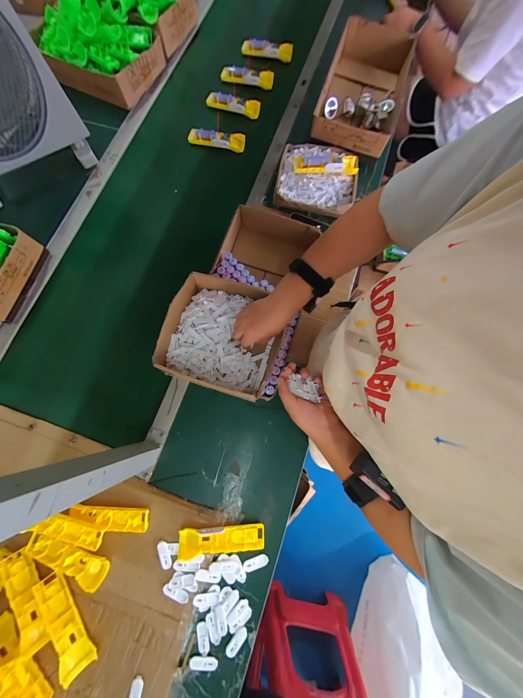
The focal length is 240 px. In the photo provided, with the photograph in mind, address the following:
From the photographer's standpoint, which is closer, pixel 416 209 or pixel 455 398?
pixel 455 398

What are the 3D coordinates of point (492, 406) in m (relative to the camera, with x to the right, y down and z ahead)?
(0.158, 0.039, 0.167)

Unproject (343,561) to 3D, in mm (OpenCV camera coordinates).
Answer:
(364, 949, 1075)

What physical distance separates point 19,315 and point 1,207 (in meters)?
0.340

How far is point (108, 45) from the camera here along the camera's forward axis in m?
0.724

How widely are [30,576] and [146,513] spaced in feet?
0.754

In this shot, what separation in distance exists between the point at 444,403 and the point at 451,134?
3.857 feet

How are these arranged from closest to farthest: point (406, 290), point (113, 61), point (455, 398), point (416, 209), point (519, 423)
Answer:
point (519, 423) < point (455, 398) < point (406, 290) < point (416, 209) < point (113, 61)

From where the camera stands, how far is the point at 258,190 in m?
0.691

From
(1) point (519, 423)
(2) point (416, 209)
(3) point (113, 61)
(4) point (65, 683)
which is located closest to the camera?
(1) point (519, 423)

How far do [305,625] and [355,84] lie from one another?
1.871 metres

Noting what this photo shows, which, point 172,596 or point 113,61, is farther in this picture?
point 113,61

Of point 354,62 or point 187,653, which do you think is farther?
point 354,62

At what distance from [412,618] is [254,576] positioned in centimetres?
94.6

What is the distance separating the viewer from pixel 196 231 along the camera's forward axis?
815 millimetres

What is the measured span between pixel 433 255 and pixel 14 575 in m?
0.814

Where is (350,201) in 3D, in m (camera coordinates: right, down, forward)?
(0.223, -0.370, 0.625)

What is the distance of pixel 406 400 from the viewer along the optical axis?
0.216 m

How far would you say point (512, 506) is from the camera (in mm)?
154

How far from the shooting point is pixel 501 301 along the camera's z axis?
168 mm

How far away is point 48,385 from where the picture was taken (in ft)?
2.073

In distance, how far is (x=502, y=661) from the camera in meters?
0.196

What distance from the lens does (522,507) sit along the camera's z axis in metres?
0.150
